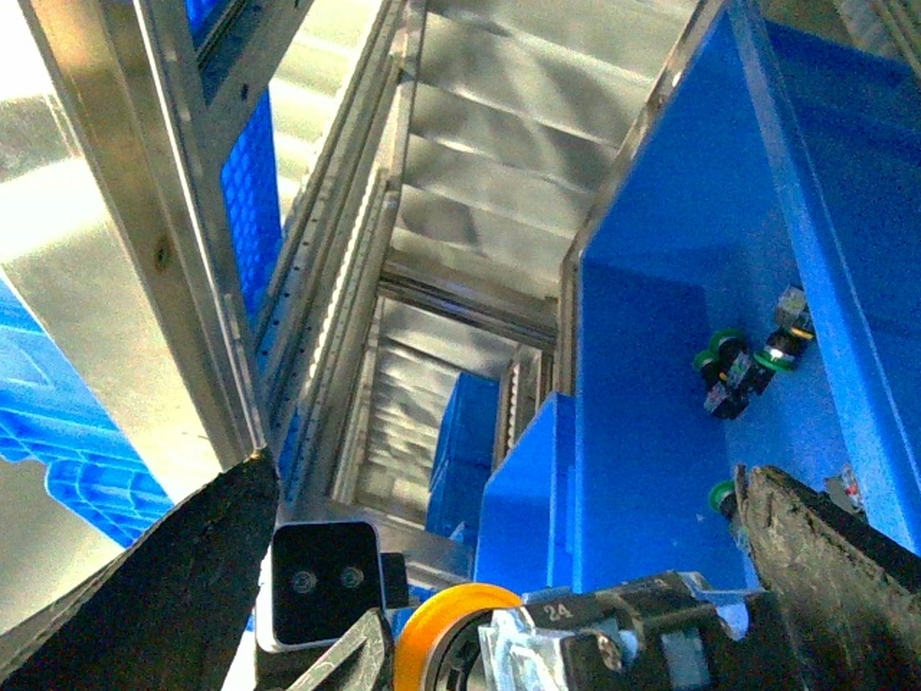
The arm's lateral step to align the jaws with the blue box at (808, 205) is 7.2 inches right.
The remaining forward travel before the fingers are even with the blue box at (808, 205) is 9.4 inches.
